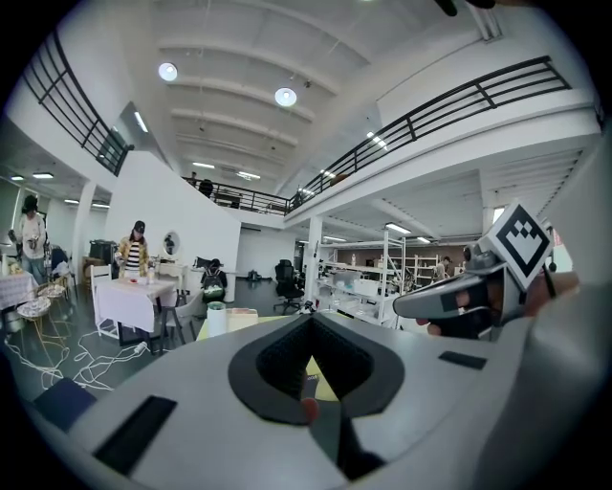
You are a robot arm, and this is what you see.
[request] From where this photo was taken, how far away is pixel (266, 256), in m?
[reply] approximately 6.89 m
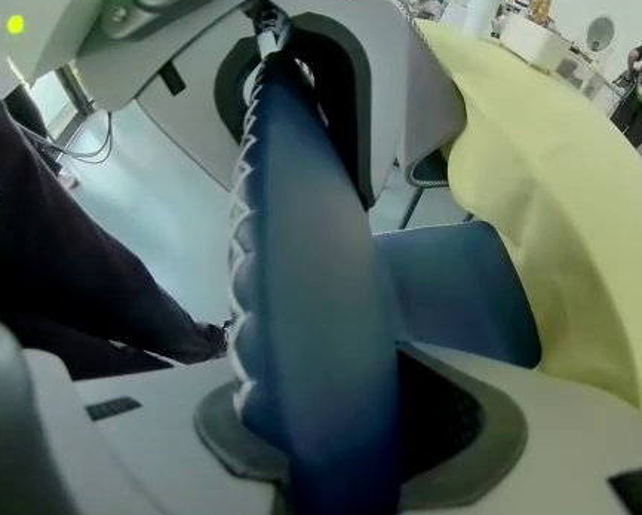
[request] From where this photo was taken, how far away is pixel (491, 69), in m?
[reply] approximately 0.30 m
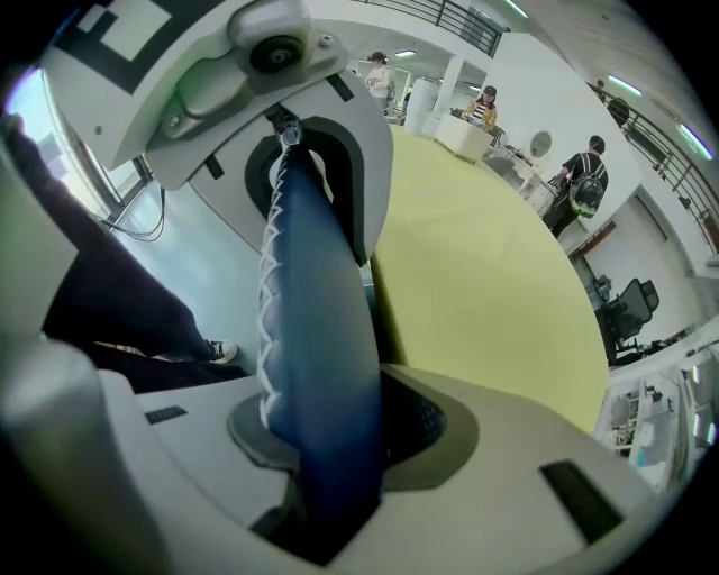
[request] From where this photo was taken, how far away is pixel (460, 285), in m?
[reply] approximately 0.19 m
